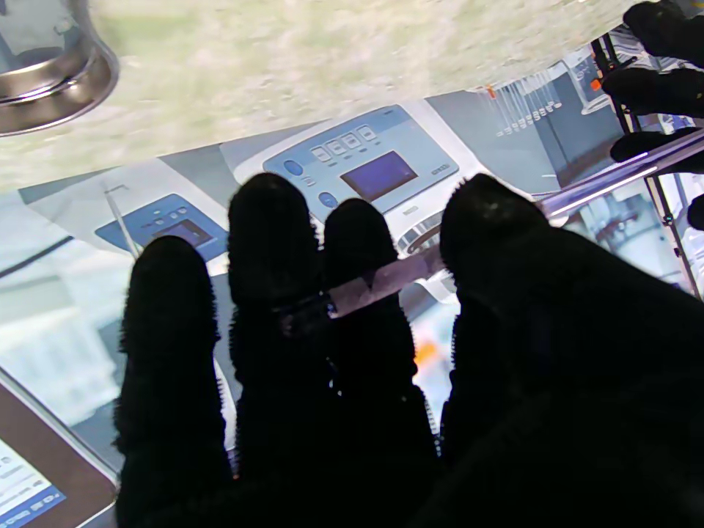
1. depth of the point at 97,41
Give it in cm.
Roughly 22.6 cm from the viewpoint.
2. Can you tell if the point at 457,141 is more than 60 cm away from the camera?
yes
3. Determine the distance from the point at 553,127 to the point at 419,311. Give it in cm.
I get 69.3 cm.
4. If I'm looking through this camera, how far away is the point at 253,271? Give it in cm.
That's 9.8 cm.
